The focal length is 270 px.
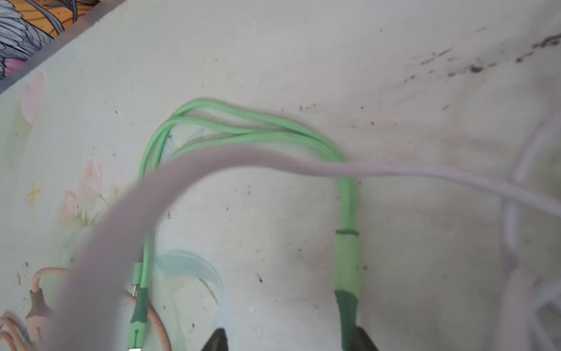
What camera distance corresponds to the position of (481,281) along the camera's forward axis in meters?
0.09

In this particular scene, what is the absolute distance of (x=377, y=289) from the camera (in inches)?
4.18

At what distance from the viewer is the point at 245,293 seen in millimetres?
136

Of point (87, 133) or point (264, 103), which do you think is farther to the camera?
point (87, 133)

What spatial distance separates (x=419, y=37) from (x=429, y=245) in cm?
7.8

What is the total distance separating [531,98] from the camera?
90 mm

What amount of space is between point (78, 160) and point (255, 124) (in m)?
0.18

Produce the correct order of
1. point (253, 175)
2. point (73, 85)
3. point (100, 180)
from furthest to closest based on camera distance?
point (73, 85)
point (100, 180)
point (253, 175)

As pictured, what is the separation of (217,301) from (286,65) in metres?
0.12

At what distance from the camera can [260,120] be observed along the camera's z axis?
0.470ft

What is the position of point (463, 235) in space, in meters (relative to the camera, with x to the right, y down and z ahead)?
(0.066, 0.020, 0.094)

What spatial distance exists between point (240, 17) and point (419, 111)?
0.367 feet

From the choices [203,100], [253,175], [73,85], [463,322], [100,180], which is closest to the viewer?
[463,322]

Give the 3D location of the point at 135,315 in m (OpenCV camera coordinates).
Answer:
(-0.087, 0.079, 0.161)

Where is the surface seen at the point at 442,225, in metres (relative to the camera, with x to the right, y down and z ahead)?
(0.060, 0.018, 0.098)

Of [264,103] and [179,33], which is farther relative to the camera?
[179,33]

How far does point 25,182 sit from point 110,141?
14.4 cm

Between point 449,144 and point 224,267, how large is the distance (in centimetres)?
11.9

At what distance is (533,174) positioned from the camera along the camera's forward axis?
0.09 metres

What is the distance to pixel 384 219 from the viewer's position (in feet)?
0.36

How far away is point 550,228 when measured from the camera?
0.274ft

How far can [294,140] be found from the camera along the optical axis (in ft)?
0.43

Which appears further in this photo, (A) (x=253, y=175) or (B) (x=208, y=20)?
(B) (x=208, y=20)
